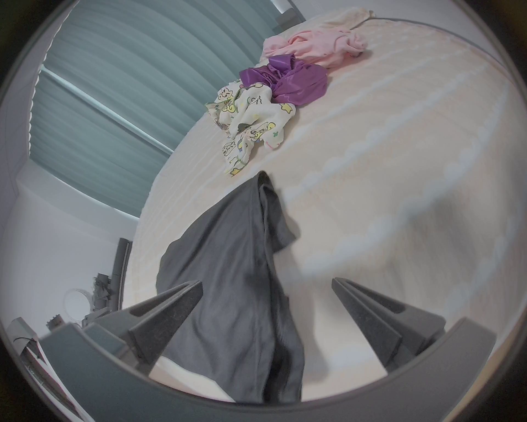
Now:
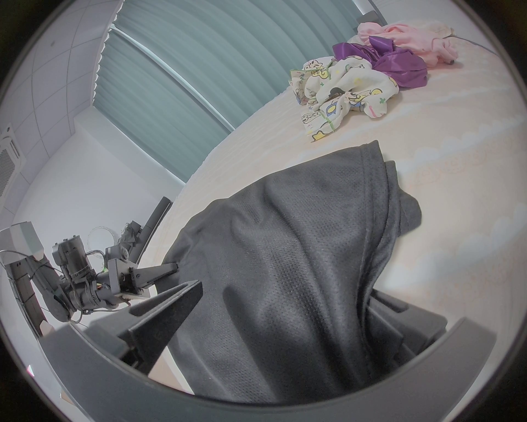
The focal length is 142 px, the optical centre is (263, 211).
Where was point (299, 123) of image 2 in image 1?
[221, 155]
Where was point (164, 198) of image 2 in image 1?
[121, 239]
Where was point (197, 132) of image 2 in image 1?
[136, 162]
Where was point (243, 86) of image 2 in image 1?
[172, 106]
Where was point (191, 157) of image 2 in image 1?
[136, 189]
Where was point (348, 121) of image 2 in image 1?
[255, 153]
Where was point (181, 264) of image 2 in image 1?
hidden
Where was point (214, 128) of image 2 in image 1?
[152, 154]
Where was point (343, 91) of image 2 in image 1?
[248, 125]
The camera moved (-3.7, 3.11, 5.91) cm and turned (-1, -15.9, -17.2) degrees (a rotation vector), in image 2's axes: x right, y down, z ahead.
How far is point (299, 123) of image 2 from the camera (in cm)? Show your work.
Match in image 1: (221, 155)
Lens distortion: too large to triangulate
Depth ≈ 25.5 cm
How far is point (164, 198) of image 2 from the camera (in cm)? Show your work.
Match in image 1: (121, 239)
Lens distortion: too large to triangulate
Depth ≈ 216.2 cm
